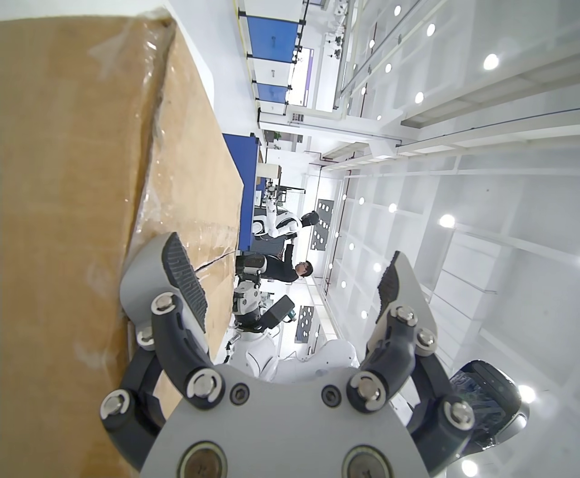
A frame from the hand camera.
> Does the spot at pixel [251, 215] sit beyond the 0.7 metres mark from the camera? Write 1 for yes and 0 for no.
1
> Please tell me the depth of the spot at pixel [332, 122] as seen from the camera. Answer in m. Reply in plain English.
6.80 metres.
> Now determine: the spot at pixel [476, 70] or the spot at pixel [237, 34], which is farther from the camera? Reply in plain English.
Farther: the spot at pixel [476, 70]
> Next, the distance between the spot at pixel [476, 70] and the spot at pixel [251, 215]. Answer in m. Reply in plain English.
I get 6.82 metres.
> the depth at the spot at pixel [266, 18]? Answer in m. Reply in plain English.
3.09 metres from the camera.
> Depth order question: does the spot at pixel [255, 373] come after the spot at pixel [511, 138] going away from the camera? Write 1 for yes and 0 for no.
0
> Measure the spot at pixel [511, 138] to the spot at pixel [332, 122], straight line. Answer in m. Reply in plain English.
Best guess: 4.49 metres.
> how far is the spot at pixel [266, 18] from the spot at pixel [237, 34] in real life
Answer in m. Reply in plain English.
0.51 metres or so.
